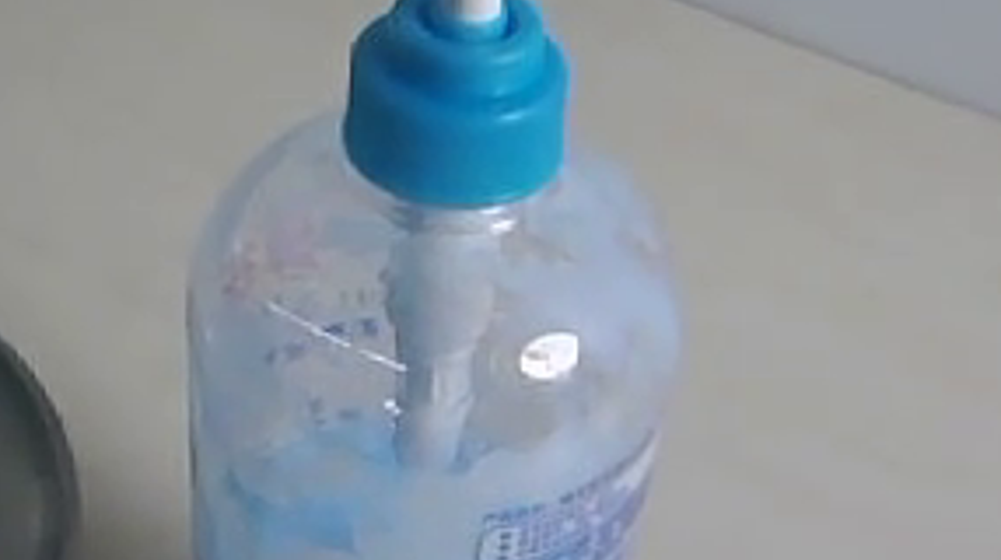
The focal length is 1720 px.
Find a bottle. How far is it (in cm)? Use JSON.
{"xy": [428, 302], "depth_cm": 26.9}
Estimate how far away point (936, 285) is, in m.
0.575
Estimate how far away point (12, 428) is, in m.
0.460
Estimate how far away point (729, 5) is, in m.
0.680
